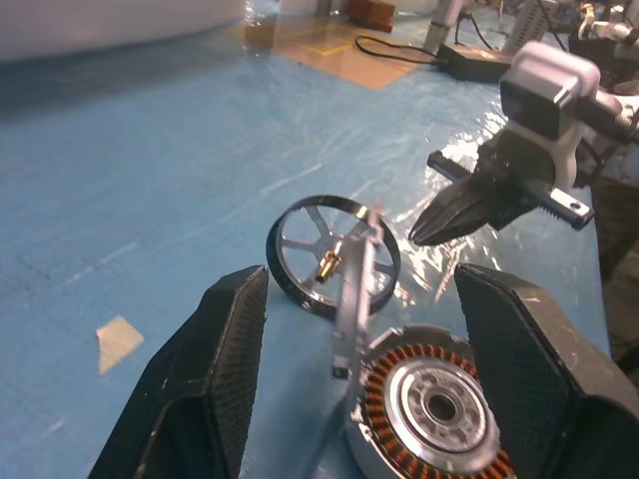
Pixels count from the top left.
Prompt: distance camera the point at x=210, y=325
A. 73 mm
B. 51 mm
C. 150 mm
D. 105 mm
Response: A

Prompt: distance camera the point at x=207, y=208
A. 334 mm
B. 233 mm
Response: A

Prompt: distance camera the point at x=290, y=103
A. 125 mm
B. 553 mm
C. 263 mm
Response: B

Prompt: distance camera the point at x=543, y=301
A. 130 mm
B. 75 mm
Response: B

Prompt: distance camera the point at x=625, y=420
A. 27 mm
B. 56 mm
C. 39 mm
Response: B

